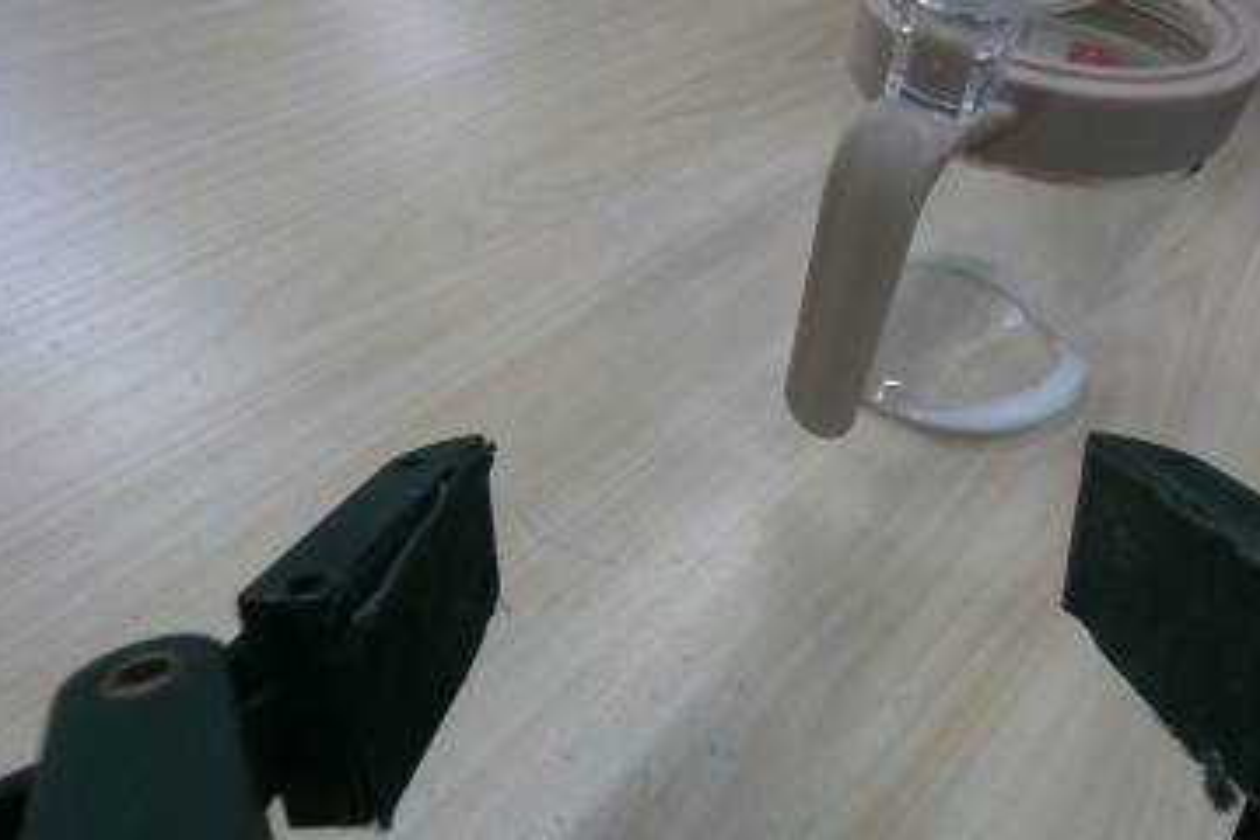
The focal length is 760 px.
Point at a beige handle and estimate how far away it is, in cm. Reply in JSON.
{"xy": [901, 141], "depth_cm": 12.3}
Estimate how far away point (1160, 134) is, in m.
0.132
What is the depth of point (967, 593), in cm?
16.8
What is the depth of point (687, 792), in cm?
13.9
